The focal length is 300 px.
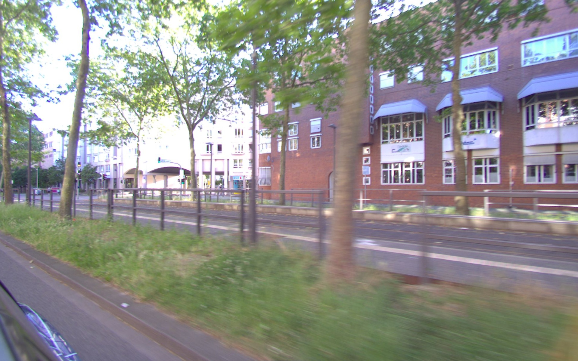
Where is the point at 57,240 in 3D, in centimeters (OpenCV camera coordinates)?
(-493, 130, 654)

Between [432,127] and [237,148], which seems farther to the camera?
[237,148]

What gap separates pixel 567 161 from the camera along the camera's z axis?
20978 mm

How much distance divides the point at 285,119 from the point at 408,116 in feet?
61.6

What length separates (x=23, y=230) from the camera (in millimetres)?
8364

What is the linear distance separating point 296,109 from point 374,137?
90.0ft

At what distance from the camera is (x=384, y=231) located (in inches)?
362

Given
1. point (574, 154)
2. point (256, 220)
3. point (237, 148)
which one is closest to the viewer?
point (256, 220)

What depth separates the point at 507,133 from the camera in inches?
912

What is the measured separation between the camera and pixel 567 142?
21.0 m

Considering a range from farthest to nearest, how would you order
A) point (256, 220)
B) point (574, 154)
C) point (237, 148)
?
point (237, 148) > point (574, 154) > point (256, 220)

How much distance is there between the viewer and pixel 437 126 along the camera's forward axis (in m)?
26.3

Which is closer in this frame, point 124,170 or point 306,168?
point 306,168

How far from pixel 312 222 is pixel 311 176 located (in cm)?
2255

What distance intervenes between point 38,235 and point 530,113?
28863mm

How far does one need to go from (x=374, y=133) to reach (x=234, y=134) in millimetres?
30872

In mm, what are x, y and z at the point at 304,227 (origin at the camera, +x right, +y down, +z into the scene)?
(683, 1598, 10355)

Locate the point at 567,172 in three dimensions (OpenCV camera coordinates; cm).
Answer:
(1983, -50, 2102)

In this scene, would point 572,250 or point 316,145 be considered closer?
point 572,250

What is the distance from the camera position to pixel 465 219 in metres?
10.5

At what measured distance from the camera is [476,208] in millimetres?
13288

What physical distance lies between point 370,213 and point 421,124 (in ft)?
73.1

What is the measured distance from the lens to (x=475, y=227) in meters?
10.1
